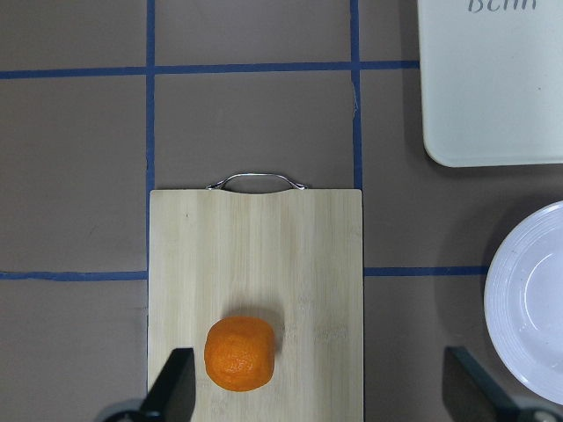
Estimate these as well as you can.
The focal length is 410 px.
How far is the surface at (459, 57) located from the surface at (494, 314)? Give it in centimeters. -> That's roughly 29.0 cm.
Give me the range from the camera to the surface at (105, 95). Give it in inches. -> The depth is 19.1 in.
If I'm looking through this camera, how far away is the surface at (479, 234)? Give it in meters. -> About 0.464 m from the camera.
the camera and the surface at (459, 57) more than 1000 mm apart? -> No
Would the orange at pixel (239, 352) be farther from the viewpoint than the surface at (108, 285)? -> No
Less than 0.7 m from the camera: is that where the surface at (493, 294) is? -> Yes
